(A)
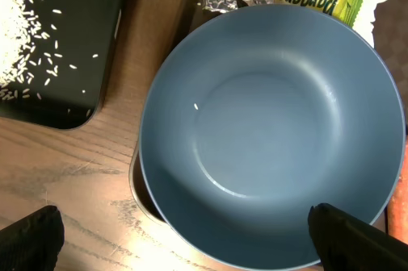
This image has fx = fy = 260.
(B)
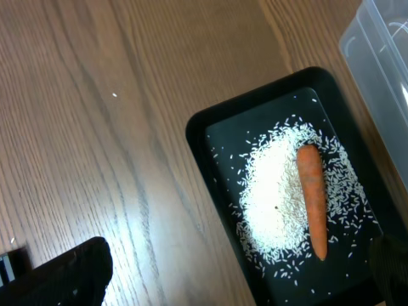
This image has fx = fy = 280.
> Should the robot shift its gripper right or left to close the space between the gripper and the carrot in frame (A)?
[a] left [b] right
[b] right
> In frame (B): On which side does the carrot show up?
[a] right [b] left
[a] right
